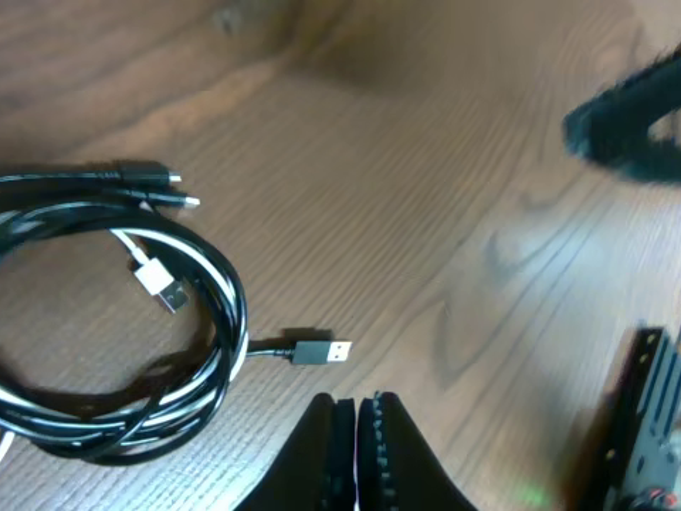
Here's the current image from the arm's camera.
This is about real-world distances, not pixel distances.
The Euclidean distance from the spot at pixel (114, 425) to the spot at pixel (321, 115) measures 204 millimeters.
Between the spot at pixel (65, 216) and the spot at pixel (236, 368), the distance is 101 millimeters.
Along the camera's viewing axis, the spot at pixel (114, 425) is 195 millimeters out.
